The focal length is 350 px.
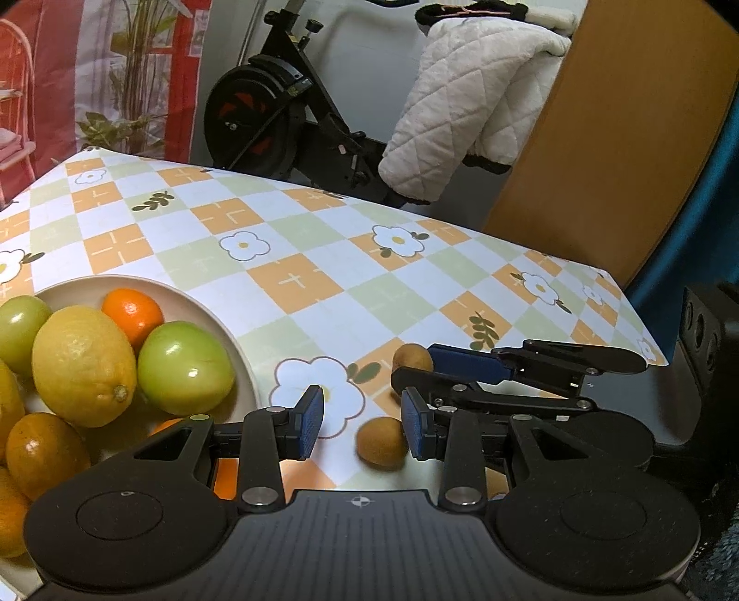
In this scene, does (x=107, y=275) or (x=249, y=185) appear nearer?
(x=107, y=275)

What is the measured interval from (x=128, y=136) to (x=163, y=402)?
888 millimetres

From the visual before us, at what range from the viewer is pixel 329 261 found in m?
0.293

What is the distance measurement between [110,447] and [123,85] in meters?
0.875

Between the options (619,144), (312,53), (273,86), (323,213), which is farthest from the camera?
(312,53)

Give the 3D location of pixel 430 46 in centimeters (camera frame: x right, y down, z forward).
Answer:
(16.2, -62.2, 61.6)

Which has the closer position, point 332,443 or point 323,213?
point 332,443

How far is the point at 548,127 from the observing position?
0.454 m

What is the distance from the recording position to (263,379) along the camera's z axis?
0.196m

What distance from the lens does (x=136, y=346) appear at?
6.02 inches

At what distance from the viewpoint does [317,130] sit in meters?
0.974

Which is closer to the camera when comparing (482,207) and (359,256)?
(359,256)

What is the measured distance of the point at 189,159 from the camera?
0.919m

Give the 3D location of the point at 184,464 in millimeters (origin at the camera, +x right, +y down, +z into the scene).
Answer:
(-41, 35, 67)

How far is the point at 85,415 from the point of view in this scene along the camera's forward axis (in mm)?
105

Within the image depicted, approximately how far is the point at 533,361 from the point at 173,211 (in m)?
0.325

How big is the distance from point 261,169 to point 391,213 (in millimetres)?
907

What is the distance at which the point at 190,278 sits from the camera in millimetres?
234

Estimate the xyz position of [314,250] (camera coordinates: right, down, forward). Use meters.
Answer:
(-0.041, -0.056, 0.299)

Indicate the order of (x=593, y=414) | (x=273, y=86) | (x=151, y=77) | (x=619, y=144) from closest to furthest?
(x=593, y=414) < (x=619, y=144) < (x=151, y=77) < (x=273, y=86)

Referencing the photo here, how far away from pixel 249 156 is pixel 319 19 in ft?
2.078

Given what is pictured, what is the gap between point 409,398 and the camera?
0.137 meters

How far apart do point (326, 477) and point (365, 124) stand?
126.0 centimetres
